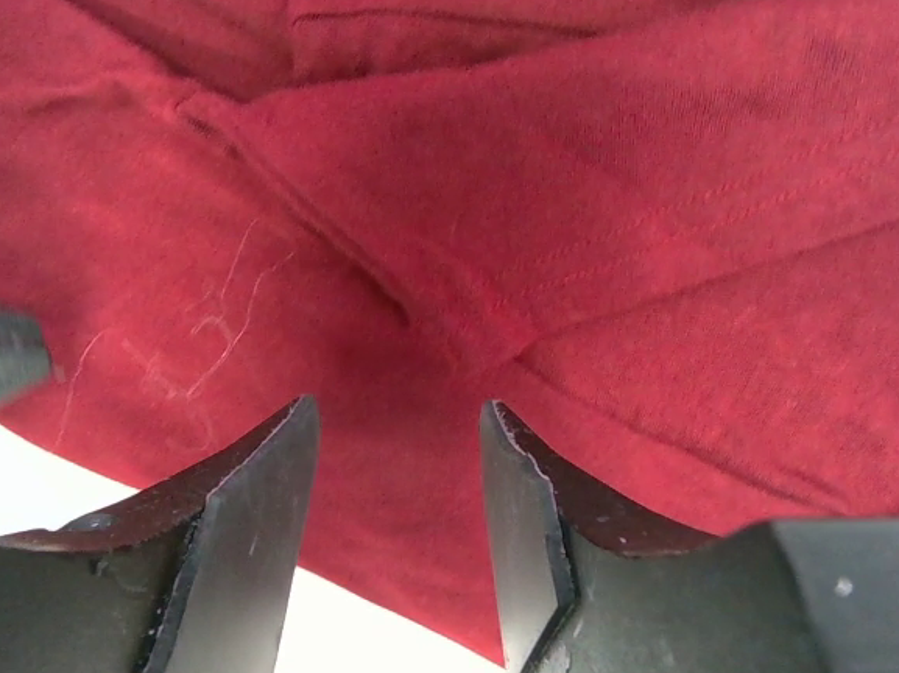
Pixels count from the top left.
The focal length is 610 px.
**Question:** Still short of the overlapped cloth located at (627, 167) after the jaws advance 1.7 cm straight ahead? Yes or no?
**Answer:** Yes.

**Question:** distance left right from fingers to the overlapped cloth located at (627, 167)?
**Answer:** 5 cm right.

